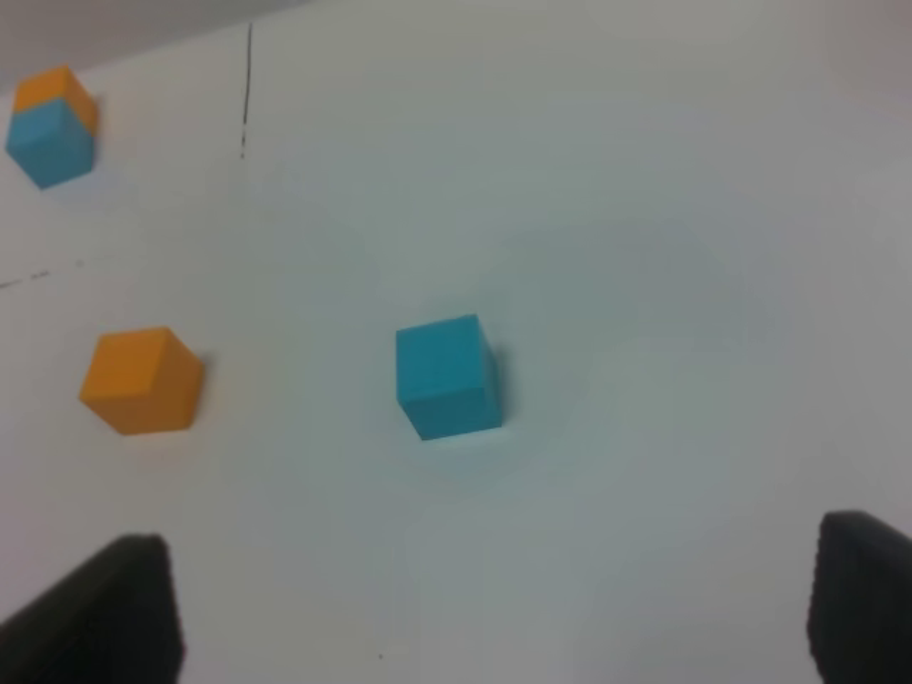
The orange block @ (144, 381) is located 0.333 metres from the end effector's fingertips.
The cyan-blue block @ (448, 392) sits 0.243 metres from the gripper's fingertips.
